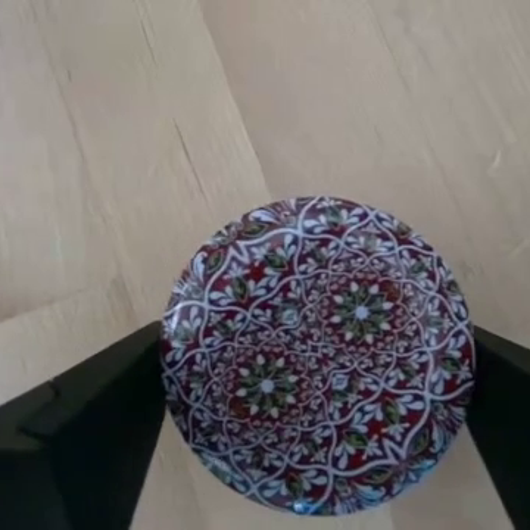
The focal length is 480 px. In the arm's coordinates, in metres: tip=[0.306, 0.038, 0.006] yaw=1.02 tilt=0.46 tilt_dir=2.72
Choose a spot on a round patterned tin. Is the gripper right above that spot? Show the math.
Round patterned tin: at (317, 355)
Where the gripper would land: (317, 343)
Gap right in the picture ≈ -0.001 m
Gap up in the picture ≈ -0.001 m
Picture right, in the arm's axes = (cos(yaw), sin(yaw)) = (cos(1.02), sin(1.02)) = (0.523, 0.852)
Picture up, in the arm's axes = (-sin(yaw), cos(yaw)) = (-0.852, 0.523)
Move = gap right × picture right + gap up × picture up = -0.001 × (0.523, 0.852) + (-0.001) × (-0.852, 0.523) = (0.000, -0.001) m
Goal = tip + move = (0.306, 0.038) + (0.000, -0.001) = (0.306, 0.037) m
Length of the move = √(0.000² + (-0.001)²) = 0.001 m
Lined up (within 0.02 m)? 0.001 < 0.02, so yes
